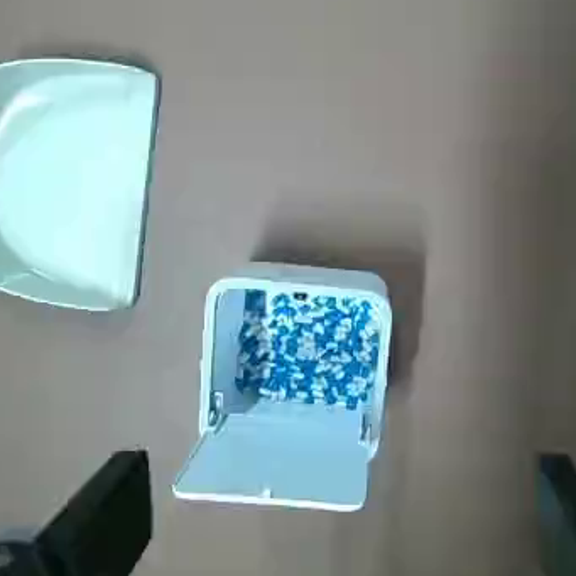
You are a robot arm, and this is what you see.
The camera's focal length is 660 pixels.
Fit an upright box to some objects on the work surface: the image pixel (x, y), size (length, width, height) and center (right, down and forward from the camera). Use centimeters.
- white plastic container: [250, 448]; [15.0, 14.5, 22.1]; [0.7, 6.1, 54.7] cm

